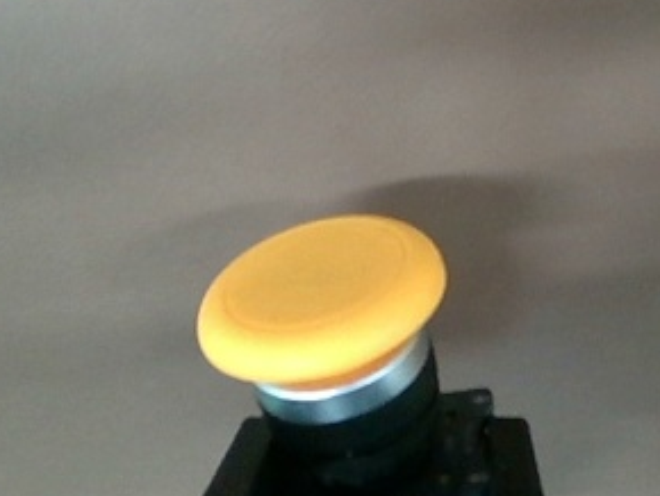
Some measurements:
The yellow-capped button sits 14.5 centimeters from the camera.
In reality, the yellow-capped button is 4.1 centimeters wide.
